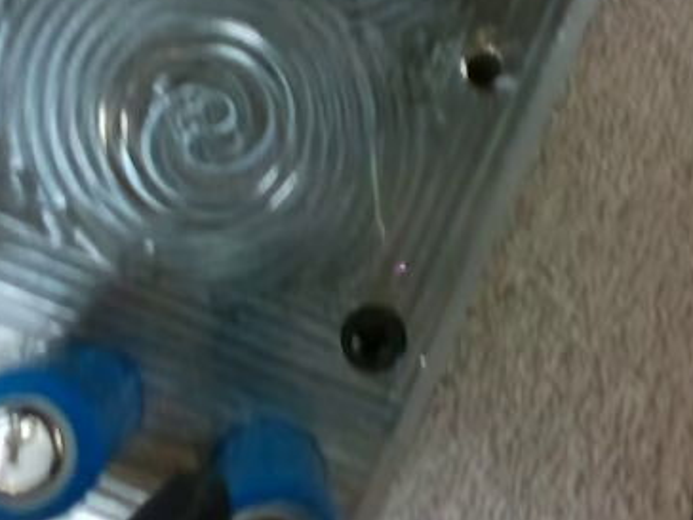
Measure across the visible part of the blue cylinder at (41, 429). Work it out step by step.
True size ≈ 1.7 cm
Edge pixels: (17, 369), (73, 504)
Size in pixels = √((73 − 17)² + (504 − 369)²) = 146 px
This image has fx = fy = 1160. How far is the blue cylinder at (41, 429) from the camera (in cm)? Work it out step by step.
Distance = focal length × true size / size in pixels = 1160 × 1.7 / 146 = 13.5 cm
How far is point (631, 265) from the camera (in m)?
0.249
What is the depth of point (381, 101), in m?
0.187
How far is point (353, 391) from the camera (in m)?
0.184
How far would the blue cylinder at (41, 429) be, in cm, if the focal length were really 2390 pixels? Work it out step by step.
Distance = focal length × true size / size in pixels = 2390 × 1.7 / 146 = 27.8 cm
